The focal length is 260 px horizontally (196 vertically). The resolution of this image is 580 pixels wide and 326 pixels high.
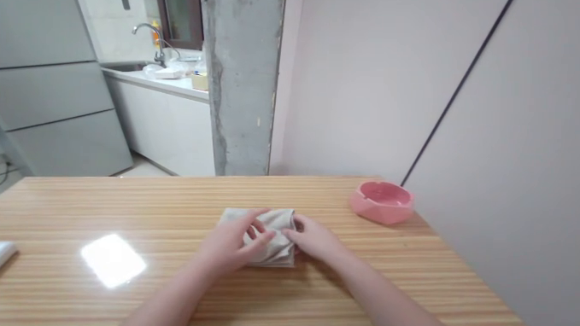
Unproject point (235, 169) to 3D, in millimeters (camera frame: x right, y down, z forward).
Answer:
(-209, 34, 991)

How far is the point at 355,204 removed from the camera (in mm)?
547

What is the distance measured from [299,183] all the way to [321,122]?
0.768 feet

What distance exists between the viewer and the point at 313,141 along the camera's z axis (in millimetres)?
755

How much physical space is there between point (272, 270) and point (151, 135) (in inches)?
57.56

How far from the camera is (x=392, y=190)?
22.68 inches

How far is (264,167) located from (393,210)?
0.445m

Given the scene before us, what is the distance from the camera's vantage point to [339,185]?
0.634 m

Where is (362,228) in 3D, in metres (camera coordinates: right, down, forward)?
(0.129, 0.158, 0.525)

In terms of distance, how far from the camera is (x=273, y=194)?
1.922 feet

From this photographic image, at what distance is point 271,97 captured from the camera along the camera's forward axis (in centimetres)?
68.9

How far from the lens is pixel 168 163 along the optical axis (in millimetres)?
1664

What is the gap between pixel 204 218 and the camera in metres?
0.519

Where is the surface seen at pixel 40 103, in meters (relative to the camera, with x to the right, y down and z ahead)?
(-1.168, -0.374, 1.044)

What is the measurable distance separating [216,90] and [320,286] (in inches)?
27.95

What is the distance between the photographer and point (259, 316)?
0.340 metres
